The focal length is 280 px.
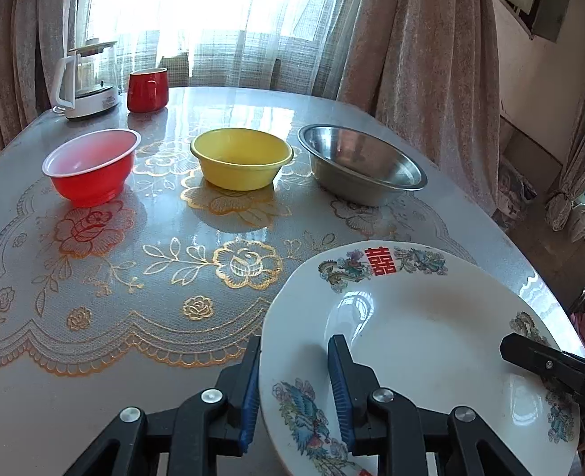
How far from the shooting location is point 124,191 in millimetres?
262

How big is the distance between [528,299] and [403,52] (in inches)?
34.74

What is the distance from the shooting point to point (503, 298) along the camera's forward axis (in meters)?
0.15

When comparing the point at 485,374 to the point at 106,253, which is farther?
the point at 106,253

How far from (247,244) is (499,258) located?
14.84 inches

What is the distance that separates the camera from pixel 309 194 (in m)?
0.32

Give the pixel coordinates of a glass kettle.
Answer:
[84,88]

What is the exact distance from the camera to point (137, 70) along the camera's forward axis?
73.6 cm

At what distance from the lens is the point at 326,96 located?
1029 millimetres

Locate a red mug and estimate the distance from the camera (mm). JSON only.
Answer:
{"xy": [147, 90], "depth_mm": 421}

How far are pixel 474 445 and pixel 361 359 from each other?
95 mm

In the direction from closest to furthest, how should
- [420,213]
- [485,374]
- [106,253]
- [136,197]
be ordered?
[485,374] → [106,253] → [136,197] → [420,213]

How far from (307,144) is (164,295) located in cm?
22.0

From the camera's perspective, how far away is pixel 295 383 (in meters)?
0.10

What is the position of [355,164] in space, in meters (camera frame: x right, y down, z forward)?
(0.091, -0.108, 0.383)

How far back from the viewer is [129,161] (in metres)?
0.23

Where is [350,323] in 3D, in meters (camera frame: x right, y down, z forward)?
(0.032, 0.047, 0.143)

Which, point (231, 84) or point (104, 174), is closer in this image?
point (104, 174)

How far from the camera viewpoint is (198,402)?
69mm

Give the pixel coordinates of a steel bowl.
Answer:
(361,168)

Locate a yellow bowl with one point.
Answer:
(240,159)

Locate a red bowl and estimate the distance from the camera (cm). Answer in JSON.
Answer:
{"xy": [90, 173], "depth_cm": 19.5}
